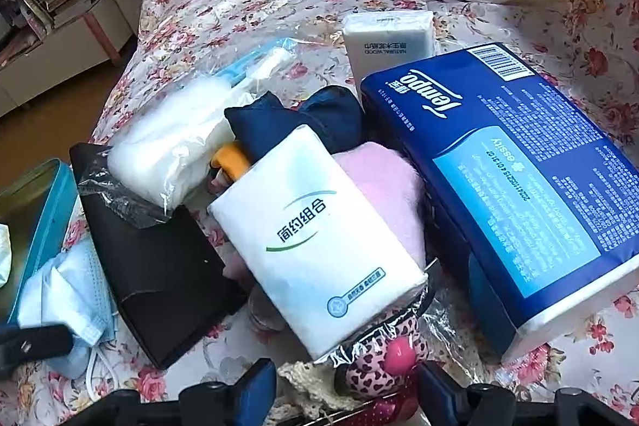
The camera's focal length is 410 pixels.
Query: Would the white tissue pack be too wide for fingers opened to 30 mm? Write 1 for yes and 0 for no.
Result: 1
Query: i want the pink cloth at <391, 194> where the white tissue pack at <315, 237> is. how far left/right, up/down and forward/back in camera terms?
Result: left by 31 mm, down by 22 mm and back by 32 mm
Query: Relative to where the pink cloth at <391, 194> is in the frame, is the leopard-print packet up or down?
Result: down
